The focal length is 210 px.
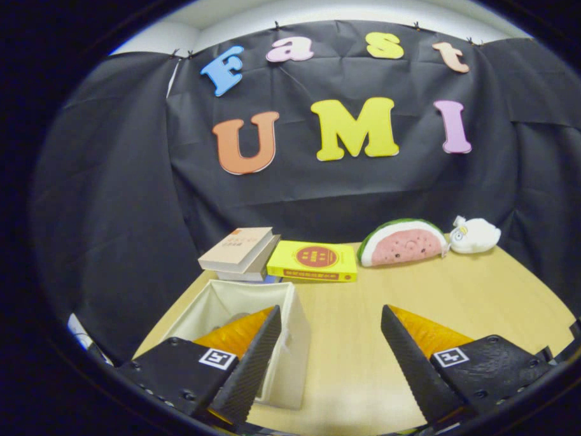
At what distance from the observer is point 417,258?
0.541 metres

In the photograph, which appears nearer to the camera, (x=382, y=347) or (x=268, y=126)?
(x=382, y=347)

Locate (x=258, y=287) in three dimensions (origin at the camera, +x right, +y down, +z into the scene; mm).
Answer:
(-64, 142, 350)

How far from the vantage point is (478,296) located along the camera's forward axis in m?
0.316

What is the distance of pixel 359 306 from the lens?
1.440 feet

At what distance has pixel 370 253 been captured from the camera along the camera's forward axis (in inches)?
22.84

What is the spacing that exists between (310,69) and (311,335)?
1155mm

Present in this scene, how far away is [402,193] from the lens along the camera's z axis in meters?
0.786

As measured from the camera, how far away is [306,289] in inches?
21.78

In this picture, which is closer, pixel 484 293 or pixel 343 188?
pixel 484 293

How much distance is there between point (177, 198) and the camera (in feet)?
3.317

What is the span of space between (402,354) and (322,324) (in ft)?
1.232

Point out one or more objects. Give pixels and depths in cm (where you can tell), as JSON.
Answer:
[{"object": "open cream fabric storage box", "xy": [292, 344]}, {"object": "small white plush", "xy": [474, 234], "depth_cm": 46.6}, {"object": "yellow book", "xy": [314, 261], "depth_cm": 59.6}, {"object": "watermelon-slice plush", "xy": [403, 242], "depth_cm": 54.0}]

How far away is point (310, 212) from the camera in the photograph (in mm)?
916

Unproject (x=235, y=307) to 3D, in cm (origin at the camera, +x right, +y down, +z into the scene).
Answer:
(-12.8, 21.1, 38.6)

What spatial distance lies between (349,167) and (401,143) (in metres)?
0.268

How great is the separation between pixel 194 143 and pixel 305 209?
749mm

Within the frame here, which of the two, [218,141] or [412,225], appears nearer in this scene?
[412,225]
